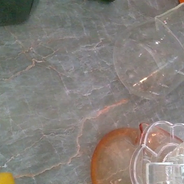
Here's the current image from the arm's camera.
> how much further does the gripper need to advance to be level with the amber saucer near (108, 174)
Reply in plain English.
Depth-wise, along the approach, the amber saucer near (108, 174) lies in front of the fingers by 12.8 cm.
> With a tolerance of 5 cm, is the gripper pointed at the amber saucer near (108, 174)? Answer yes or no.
no
